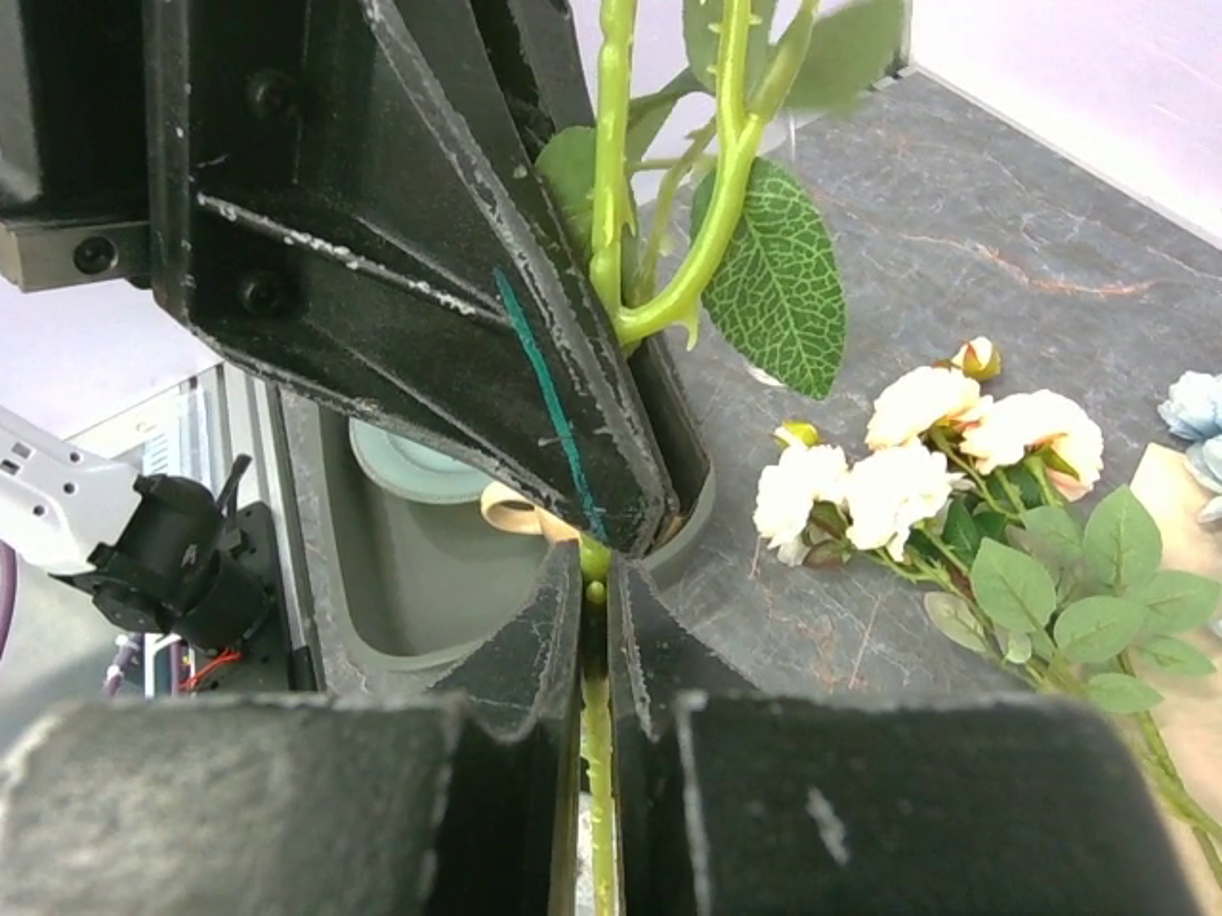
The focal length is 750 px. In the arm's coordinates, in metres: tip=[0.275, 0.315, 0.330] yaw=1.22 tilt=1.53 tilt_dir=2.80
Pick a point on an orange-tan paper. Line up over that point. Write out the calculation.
Orange-tan paper: at (1190, 714)
Going straight down, the gripper lands at: (598, 563)
Offset right in the picture ≈ 0.233 m
Offset up in the picture ≈ 0.048 m, after correcting for the viewing angle (in raw pixels, the point is below the landing spot)
Picture right, in the arm's axes = (cos(yaw), sin(yaw)) = (cos(1.22), sin(1.22)) = (0.344, 0.939)
Picture up, in the arm's axes = (-sin(yaw), cos(yaw)) = (-0.939, 0.344)
Move = offset right × picture right + offset up × picture up = 0.233 × (0.344, 0.939) + 0.048 × (-0.939, 0.344) = (0.035, 0.235) m
New position = tip + move = (0.275, 0.315) + (0.035, 0.235) = (0.310, 0.550) m
Distance to move = √(0.035² + 0.235²) = 0.238 m
Lined up before the move (within 0.02 m)? 0.238 ≥ 0.02, so no
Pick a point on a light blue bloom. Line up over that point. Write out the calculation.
Light blue bloom: at (1190, 411)
Going straight down, the gripper lands at: (598, 563)
Offset right in the picture ≈ 0.293 m
Offset up in the picture ≈ 0.210 m
Picture right, in the arm's axes = (cos(yaw), sin(yaw)) = (cos(1.22), sin(1.22)) = (0.344, 0.939)
Picture up, in the arm's axes = (-sin(yaw), cos(yaw)) = (-0.939, 0.344)
Move = offset right × picture right + offset up × picture up = 0.293 × (0.344, 0.939) + 0.210 × (-0.939, 0.344) = (-0.096, 0.347) m
New position = tip + move = (0.275, 0.315) + (-0.096, 0.347) = (0.179, 0.662) m
Distance to move = √((-0.096)² + 0.347²) = 0.360 m
Lined up before the move (within 0.02 m)? 0.360 ≥ 0.02, so no
